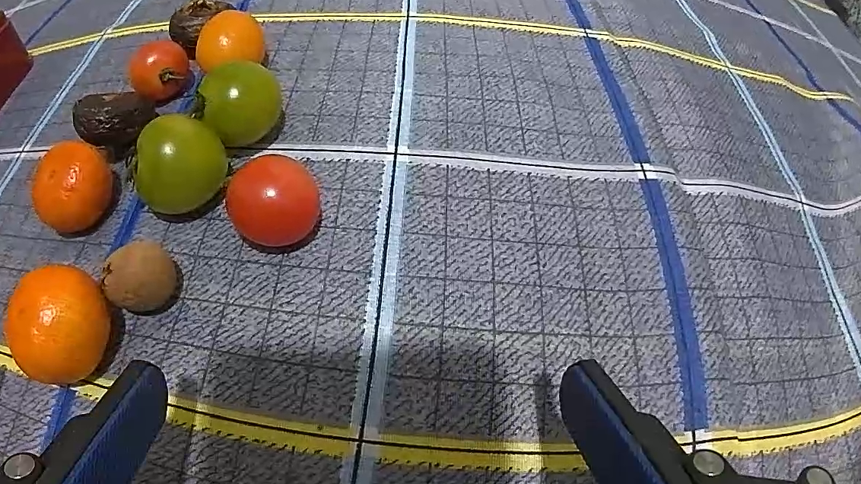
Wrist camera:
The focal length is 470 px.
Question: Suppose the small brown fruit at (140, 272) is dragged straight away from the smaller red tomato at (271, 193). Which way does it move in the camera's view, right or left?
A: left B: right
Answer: A

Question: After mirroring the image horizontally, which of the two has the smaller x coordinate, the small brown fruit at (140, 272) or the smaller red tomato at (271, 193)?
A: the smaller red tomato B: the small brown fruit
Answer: A

